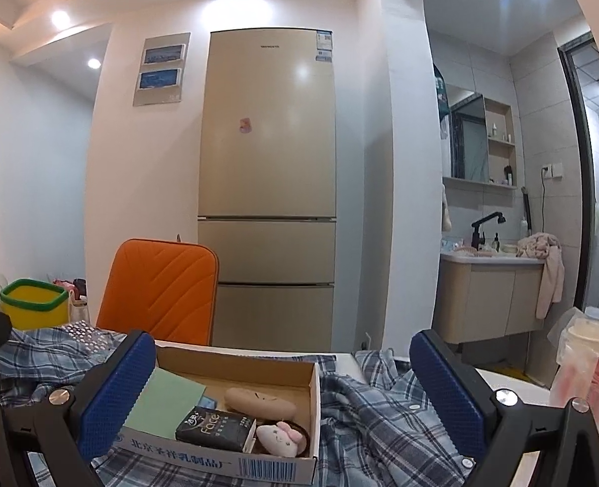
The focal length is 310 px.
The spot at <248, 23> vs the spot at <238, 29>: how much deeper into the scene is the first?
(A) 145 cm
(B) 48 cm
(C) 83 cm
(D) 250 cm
(B) 48 cm
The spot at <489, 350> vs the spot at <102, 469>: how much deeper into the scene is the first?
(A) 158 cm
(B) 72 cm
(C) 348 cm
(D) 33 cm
(A) 158 cm
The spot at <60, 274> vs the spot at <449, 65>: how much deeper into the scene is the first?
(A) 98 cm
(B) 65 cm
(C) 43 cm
(A) 98 cm
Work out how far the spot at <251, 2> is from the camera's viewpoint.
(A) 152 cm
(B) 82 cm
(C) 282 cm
(A) 152 cm
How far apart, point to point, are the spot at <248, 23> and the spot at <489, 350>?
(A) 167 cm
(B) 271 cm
(B) 271 cm
